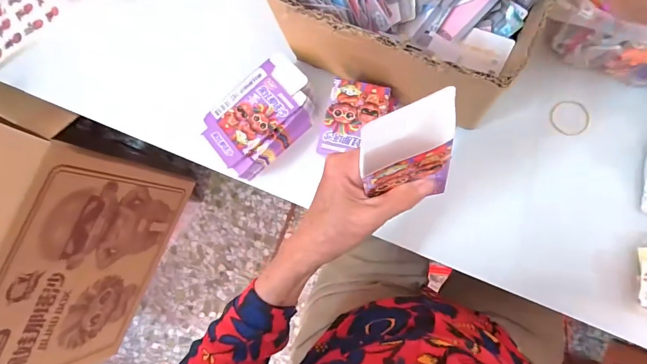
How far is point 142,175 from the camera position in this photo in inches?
32.86

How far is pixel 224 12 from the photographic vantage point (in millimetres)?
577

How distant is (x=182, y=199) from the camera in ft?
3.286

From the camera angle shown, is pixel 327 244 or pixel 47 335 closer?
pixel 327 244

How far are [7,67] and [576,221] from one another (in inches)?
32.15

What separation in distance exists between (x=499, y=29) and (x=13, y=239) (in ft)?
2.443

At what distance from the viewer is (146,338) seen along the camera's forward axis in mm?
1151

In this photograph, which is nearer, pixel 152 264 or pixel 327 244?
pixel 327 244

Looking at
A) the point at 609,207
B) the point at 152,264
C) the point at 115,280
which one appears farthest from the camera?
the point at 152,264

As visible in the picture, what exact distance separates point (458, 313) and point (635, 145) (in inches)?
11.36

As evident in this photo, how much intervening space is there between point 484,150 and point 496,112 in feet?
0.162

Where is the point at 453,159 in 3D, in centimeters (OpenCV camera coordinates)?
(16.8, -2.8, 47.6)

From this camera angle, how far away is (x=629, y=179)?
43.1 cm

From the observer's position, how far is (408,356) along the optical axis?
0.323m

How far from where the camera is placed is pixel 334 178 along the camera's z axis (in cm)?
29.0

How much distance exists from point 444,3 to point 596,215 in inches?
11.90

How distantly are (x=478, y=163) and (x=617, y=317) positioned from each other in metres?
0.229

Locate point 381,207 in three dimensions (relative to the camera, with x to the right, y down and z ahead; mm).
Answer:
(44, 20, 283)

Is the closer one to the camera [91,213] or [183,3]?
[183,3]

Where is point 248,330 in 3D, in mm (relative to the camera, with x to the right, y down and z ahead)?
(-65, 129, 321)

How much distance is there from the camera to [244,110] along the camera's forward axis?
1.519 feet

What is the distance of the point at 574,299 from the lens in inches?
16.64

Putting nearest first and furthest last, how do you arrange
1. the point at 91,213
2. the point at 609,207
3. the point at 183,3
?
the point at 609,207, the point at 183,3, the point at 91,213
